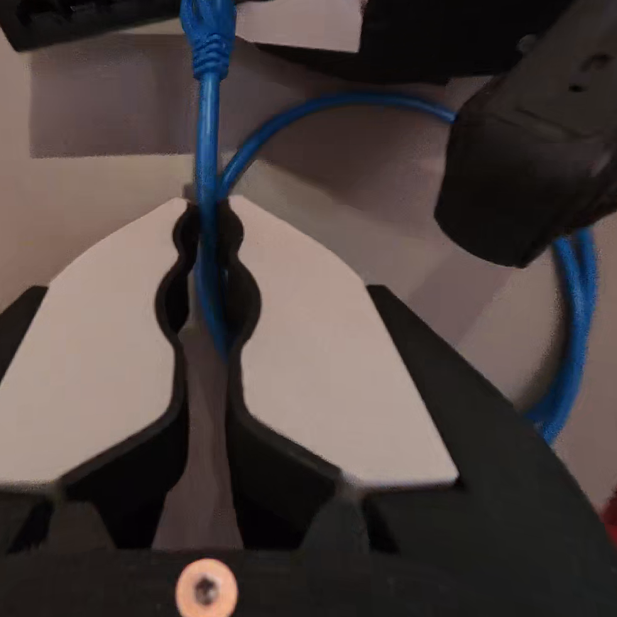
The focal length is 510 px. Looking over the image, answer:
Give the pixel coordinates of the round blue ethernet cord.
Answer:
(208, 135)

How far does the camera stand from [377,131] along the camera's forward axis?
0.758 feet

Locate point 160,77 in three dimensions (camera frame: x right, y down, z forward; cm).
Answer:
(-6.5, -10.3, 20.5)

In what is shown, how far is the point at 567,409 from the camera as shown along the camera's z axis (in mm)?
230

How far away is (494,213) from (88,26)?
13.6 cm

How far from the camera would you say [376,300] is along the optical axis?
96 mm

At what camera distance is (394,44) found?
16.9cm

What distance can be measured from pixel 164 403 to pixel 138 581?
25 millimetres

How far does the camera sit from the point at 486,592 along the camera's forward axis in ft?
0.201

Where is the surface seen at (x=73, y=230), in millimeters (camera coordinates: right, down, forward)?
(-95, -31, 188)

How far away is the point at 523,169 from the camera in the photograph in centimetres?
9.5

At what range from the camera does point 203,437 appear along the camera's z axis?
0.638 feet

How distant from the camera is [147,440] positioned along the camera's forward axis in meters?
0.067
